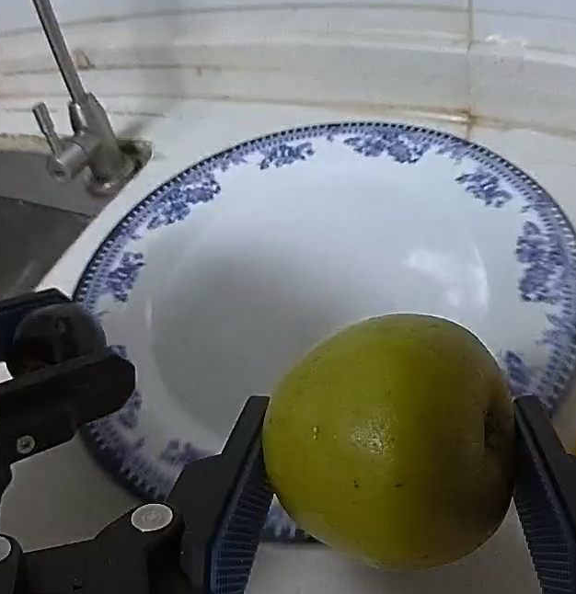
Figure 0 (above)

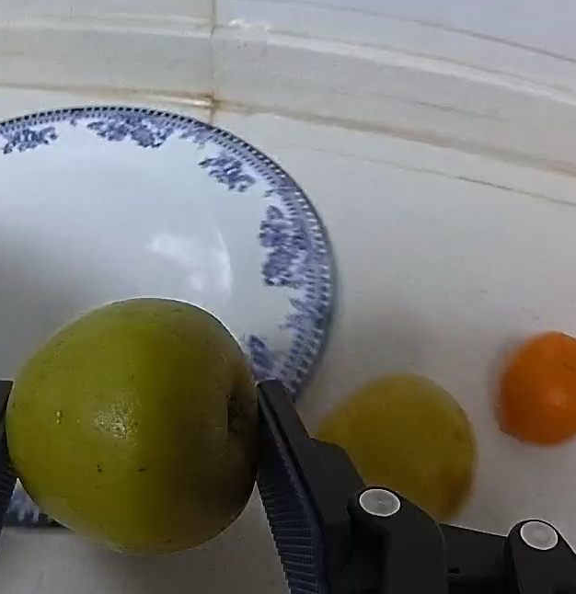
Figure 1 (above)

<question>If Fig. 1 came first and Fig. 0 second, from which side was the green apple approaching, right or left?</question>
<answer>Left.</answer>
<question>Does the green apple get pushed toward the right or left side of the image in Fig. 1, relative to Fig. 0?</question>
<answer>Left.</answer>
